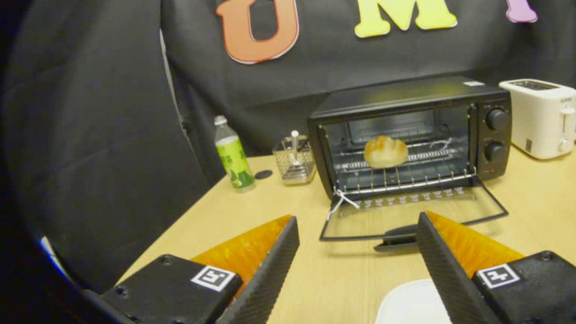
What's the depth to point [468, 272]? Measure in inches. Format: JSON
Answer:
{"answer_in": 2.7}
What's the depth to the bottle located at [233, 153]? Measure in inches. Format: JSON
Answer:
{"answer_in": 22.2}
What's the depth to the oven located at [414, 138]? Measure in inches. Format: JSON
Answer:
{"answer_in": 19.9}
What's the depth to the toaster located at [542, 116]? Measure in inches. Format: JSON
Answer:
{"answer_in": 9.8}
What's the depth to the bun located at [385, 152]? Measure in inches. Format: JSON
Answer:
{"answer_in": 14.3}
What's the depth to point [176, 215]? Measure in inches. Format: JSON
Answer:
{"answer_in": 32.7}
